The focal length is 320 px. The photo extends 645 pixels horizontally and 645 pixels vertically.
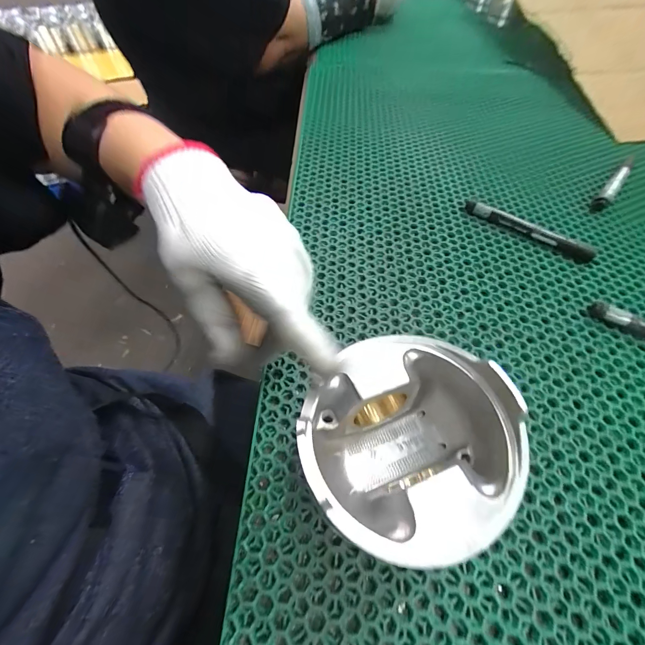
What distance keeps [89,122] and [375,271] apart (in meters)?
0.258

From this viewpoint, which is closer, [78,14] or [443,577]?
[443,577]

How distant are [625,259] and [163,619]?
0.594 m

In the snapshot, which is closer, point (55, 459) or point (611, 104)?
point (55, 459)

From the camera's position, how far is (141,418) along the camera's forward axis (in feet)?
1.160

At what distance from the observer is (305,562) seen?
0.207 m

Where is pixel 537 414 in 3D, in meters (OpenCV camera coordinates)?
(0.172, 0.074, 0.257)

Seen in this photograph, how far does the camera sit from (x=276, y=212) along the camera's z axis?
0.702ft

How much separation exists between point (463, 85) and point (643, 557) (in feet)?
2.295

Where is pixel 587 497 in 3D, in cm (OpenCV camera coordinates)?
(18.7, 12.3, 22.6)

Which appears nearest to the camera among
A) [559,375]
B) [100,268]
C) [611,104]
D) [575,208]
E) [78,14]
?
[559,375]

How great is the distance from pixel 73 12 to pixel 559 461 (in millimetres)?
1966

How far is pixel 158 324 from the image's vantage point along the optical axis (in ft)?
3.403

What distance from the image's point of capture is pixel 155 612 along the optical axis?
288 mm

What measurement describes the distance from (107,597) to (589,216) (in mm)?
602

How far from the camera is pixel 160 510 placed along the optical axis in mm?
299

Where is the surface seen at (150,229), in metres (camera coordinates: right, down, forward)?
(-0.523, -0.284, 0.973)

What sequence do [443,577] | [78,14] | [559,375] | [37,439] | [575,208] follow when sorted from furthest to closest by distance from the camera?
[78,14] → [575,208] → [559,375] → [443,577] → [37,439]

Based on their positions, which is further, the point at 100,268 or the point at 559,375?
the point at 100,268

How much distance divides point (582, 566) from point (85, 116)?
44.8 cm

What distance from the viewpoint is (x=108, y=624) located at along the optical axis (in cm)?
24.4

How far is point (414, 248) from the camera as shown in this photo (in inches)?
13.80

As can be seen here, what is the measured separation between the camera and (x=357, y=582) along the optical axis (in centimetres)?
19.9
